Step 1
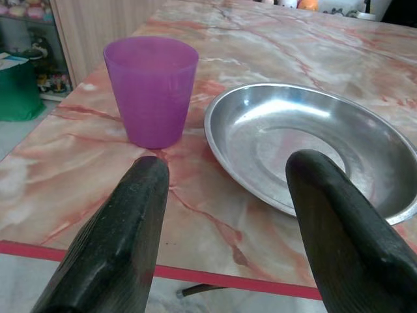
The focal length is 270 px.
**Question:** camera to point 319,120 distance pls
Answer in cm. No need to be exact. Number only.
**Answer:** 29

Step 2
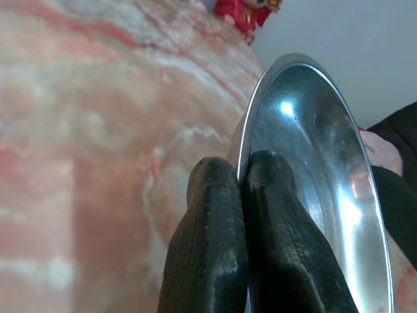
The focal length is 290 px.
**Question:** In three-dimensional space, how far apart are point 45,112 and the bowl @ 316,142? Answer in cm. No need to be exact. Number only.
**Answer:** 21

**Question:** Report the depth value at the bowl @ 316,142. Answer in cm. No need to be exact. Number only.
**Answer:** 22

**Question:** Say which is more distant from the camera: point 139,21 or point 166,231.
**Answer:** point 139,21

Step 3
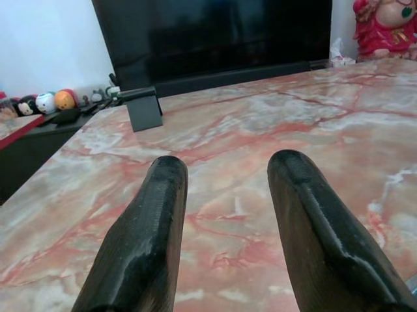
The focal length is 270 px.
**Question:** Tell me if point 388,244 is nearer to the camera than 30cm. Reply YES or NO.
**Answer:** YES

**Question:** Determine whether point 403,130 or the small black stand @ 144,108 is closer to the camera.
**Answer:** point 403,130

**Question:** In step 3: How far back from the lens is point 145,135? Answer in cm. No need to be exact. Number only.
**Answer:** 54

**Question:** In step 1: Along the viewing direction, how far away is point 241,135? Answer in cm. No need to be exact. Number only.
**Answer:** 26

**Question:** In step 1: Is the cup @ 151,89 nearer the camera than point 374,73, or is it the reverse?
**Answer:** cup @ 151,89

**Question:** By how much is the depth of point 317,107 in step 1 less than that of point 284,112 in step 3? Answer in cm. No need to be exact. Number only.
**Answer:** 22

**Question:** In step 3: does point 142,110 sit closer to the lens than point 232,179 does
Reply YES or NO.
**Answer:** NO

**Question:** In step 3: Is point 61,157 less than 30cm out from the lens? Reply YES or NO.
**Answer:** NO

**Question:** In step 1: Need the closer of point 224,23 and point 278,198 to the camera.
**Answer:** point 278,198

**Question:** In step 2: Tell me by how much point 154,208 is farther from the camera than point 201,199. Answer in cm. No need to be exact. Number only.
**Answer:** 16

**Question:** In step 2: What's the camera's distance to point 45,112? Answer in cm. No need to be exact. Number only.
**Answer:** 23

